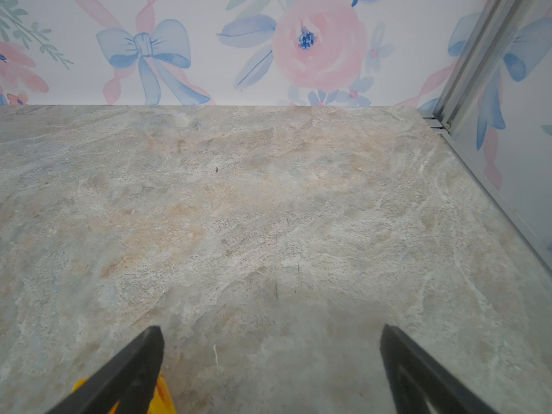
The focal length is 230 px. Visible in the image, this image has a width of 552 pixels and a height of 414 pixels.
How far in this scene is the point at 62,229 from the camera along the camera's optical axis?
22.4cm

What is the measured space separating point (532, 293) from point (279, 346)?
21.2 cm

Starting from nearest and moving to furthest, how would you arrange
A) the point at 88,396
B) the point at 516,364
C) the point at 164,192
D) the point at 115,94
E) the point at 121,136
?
the point at 88,396 → the point at 516,364 → the point at 164,192 → the point at 121,136 → the point at 115,94

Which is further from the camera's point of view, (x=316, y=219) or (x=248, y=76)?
(x=248, y=76)

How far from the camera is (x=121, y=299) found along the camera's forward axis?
0.601ft

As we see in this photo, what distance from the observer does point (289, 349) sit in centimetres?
16.4

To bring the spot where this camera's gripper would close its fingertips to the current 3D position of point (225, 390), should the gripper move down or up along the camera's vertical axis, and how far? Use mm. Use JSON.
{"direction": "down", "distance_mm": 60}

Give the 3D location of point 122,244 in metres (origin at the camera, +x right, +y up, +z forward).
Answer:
(-0.143, -0.033, 0.215)

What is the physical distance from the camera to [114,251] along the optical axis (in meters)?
0.211

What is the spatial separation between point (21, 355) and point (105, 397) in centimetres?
16.8

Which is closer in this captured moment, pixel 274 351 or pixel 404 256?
pixel 274 351

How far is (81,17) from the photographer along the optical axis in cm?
33.8

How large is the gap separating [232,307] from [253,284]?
0.024 meters

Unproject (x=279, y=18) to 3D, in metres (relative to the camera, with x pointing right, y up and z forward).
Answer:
(0.005, 0.256, 0.337)

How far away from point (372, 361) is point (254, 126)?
30.3 cm

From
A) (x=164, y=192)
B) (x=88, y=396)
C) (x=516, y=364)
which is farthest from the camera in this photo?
(x=164, y=192)

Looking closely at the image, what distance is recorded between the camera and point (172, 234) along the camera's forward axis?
0.224m

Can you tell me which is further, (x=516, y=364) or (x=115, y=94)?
(x=115, y=94)

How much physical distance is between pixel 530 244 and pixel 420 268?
0.385 feet

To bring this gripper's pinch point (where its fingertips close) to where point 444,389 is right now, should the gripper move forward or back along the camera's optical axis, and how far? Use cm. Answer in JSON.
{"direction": "back", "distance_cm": 3.3}

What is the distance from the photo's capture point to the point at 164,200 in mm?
252

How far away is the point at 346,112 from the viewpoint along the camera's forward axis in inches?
14.96

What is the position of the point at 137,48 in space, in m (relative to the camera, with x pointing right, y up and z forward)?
(-0.219, 0.235, 0.363)

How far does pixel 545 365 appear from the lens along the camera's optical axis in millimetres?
160

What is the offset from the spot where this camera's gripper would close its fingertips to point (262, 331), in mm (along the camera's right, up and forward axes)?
(-8, -35, 76)

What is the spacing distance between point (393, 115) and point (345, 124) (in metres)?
0.088

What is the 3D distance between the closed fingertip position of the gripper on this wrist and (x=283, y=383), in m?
0.081
